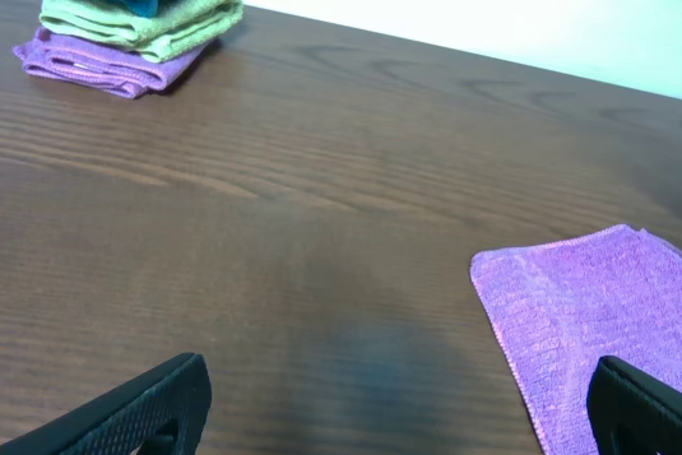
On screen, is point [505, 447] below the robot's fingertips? Yes.
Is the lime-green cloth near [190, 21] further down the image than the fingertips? No.
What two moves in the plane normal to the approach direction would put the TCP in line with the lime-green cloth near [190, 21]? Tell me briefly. 19.3 centimeters left and 7.9 centimeters up, roughly.
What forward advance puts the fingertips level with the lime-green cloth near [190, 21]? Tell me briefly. That'd be 36.1 centimeters.
